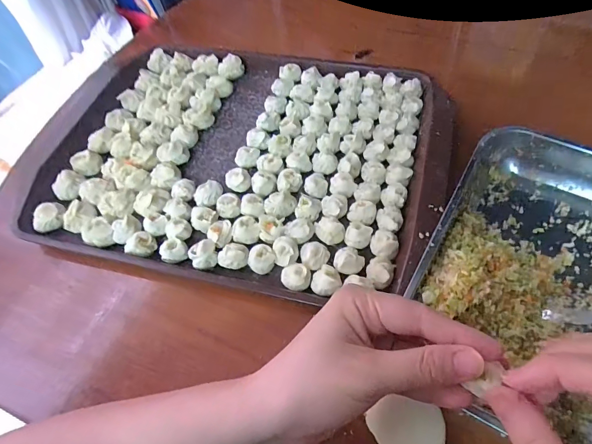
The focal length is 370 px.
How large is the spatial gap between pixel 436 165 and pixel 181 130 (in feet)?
0.913

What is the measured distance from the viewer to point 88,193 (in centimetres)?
40.3

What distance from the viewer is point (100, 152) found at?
439 millimetres

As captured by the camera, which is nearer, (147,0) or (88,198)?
(88,198)

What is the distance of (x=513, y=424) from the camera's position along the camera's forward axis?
167 millimetres

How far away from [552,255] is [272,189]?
0.862 ft

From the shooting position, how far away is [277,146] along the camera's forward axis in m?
0.390

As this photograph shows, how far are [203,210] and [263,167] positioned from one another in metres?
0.075

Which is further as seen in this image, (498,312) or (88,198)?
(88,198)

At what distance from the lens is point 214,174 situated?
1.340 ft

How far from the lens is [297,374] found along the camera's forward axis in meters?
0.205

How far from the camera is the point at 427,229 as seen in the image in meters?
0.307

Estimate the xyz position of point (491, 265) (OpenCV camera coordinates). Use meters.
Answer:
(0.154, 0.034, 0.278)

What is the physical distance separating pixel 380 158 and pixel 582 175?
189mm

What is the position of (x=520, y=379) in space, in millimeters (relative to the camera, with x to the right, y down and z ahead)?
(108, 76, 169)

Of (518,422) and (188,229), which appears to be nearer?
(518,422)

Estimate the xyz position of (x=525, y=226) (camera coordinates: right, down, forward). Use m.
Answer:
(0.211, 0.004, 0.322)

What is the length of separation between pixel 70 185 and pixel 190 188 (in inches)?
5.32

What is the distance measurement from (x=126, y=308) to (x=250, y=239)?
0.569 ft

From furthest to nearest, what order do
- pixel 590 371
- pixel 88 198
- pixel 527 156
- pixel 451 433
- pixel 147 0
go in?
pixel 147 0 → pixel 88 198 → pixel 527 156 → pixel 451 433 → pixel 590 371

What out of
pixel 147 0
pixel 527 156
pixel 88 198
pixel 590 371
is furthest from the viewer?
pixel 147 0

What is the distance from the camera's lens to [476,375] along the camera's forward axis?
0.593 feet

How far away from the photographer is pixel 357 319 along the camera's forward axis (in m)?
0.209
